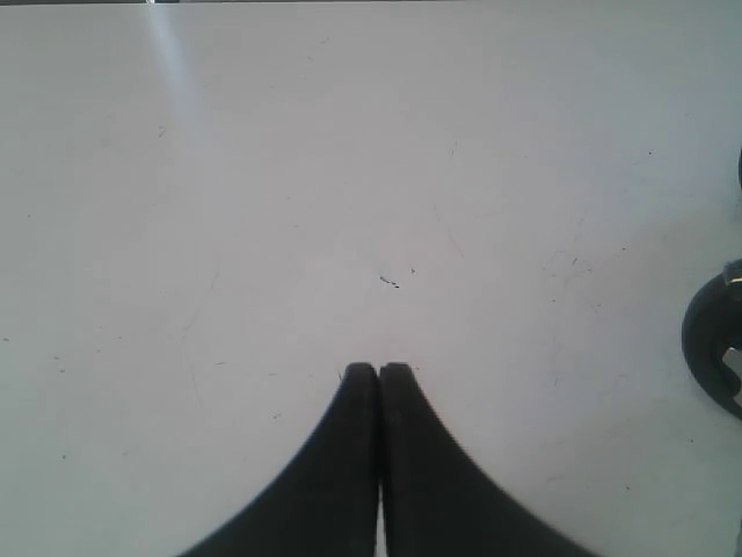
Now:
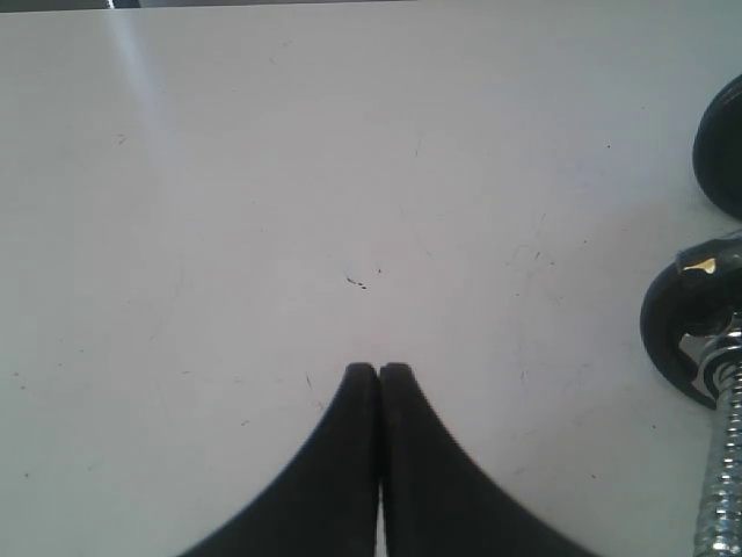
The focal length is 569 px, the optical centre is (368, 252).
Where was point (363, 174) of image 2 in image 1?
[397, 174]
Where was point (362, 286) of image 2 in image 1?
[395, 285]
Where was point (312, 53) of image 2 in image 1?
[348, 52]
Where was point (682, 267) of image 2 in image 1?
[730, 279]
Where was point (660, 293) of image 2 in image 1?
[704, 304]
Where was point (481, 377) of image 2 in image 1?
[514, 383]
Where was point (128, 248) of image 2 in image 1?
[165, 240]
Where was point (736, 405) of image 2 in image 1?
out of view
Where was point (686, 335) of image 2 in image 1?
[731, 349]
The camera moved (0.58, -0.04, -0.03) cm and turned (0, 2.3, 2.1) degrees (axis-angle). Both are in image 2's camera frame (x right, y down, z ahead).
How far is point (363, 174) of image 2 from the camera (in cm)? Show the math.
Match in image 1: (397, 174)
Lens distortion: small
Corrected for the turn = (397, 174) rotated by (0, -2.3, -2.1) degrees = (371, 173)
Parallax in x = 371 - 363 = 8 px, too small to triangulate
Estimated depth: about 39.0 cm
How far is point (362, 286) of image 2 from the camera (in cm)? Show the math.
Match in image 1: (395, 285)
Lens distortion: small
Corrected for the turn = (395, 285) rotated by (0, -2.3, -2.1) degrees = (373, 284)
Parallax in x = 373 - 362 = 11 px
Pixels from centre = 373 - 368 = 5 px
Depth = (focal length * move right - pixels from centre * move ahead) / parallax = (569 * 0.58 - 5 * (-0.03)) / 11 = (330.02 - (-0.15)) / 11 = 330.17 / 11 = 30.0 cm
